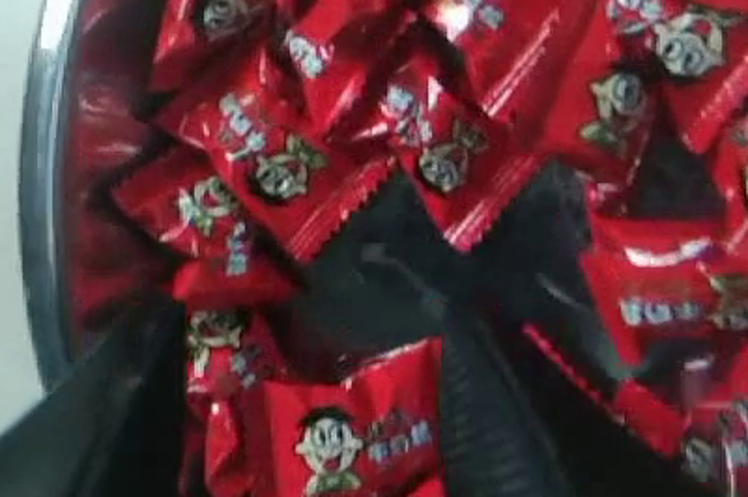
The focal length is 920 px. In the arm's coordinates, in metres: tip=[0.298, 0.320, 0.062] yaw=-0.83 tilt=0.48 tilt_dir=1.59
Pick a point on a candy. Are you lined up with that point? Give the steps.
Candy: pixel (341, 447)
Spot straight below the gripper: (433, 260)
Offset right in the picture ~ -0.013 m
Offset up in the picture ~ -0.033 m
Picture right, in the arm's axes = (cos(yaw), sin(yaw)) = (cos(-0.83), sin(-0.83)) = (0.675, -0.738)
Picture up, in the arm's axes = (-sin(yaw), cos(yaw)) = (0.738, 0.675)
Move = offset right * picture right + offset up * picture up = -0.013 * (0.675, -0.738) + (-0.033) * (0.738, 0.675) = (-0.033, -0.013) m
Target = tip + move = (0.298, 0.320) + (-0.033, -0.013) = (0.265, 0.307) m
Length of the move = sqrt((-0.033)**2 + (-0.013)**2) = 0.035 m
Lined up (within 0.02 m)? 0.035 >= 0.02, so no
